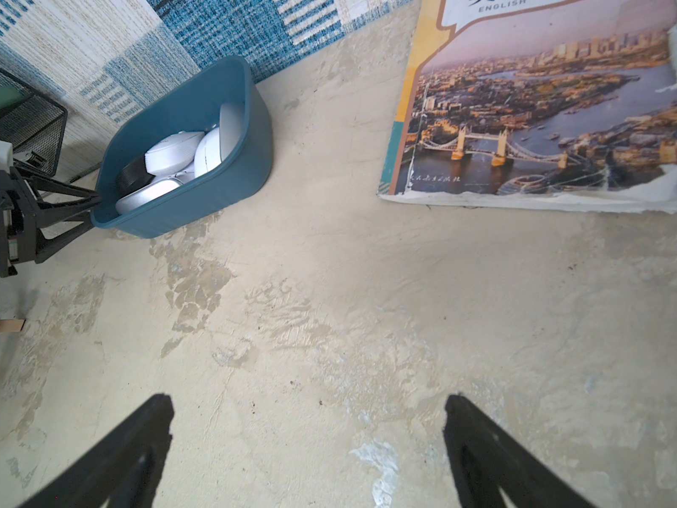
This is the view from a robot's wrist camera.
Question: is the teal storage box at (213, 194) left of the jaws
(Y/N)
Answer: Y.

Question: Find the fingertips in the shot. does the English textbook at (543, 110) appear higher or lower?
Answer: Higher.

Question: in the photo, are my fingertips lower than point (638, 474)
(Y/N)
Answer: N.

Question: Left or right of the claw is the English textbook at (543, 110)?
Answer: Right.

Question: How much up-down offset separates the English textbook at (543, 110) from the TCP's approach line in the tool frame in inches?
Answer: 3.2 inches up.

